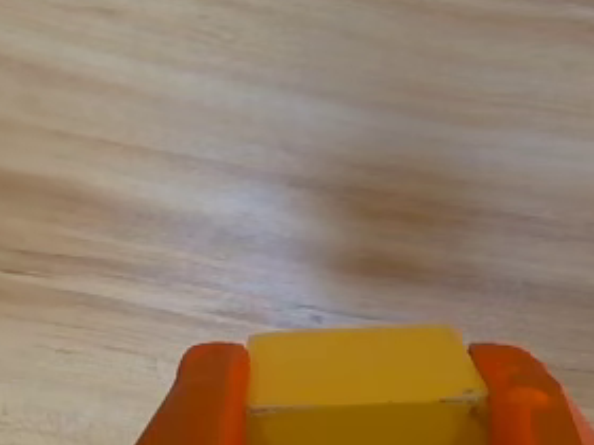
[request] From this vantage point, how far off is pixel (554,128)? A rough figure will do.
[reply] About 226 mm.
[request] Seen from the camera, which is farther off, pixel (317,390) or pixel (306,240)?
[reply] Pixel (306,240).
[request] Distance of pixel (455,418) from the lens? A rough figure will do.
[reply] About 126 mm.
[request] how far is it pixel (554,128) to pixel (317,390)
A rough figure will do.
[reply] About 127 mm.
